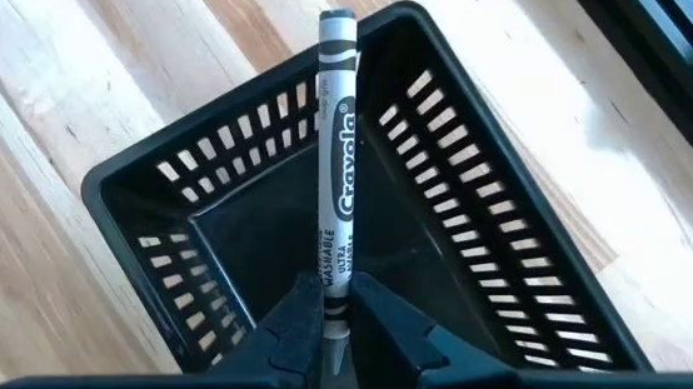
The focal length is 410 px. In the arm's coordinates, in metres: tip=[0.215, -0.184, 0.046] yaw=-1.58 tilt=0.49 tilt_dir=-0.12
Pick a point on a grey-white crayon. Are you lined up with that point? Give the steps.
Grey-white crayon: at (337, 170)
Where the gripper would land: (319, 283)
Gap right in the image: about -0.004 m
Gap up in the image: about 0.026 m
Image right, in the arm's axes = (cos(yaw), sin(yaw)) = (cos(-1.58), sin(-1.58)) = (-0.009, -1.000)
Image up, in the arm's axes = (-sin(yaw), cos(yaw)) = (1.000, -0.009)
Move = gap right * image right + gap up * image up = -0.004 * (-0.009, -1.000) + 0.026 * (1.000, -0.009) = (0.026, 0.004) m
New position = tip + move = (0.215, -0.184) + (0.026, 0.004) = (0.241, -0.180) m
Length of the move = sqrt(0.026^2 + 0.004^2) = 0.026 m
Lined up (within 0.02 m)? 0.026 >= 0.02, so no
